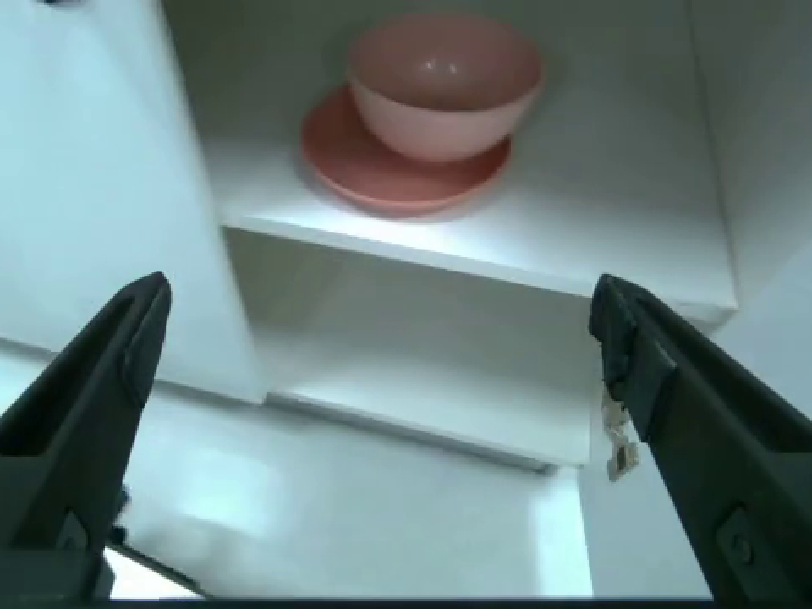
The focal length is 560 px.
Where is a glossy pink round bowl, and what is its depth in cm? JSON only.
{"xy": [444, 66], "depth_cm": 44.4}
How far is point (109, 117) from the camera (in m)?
0.343
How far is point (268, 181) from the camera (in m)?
0.436
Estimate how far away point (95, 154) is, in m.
0.372
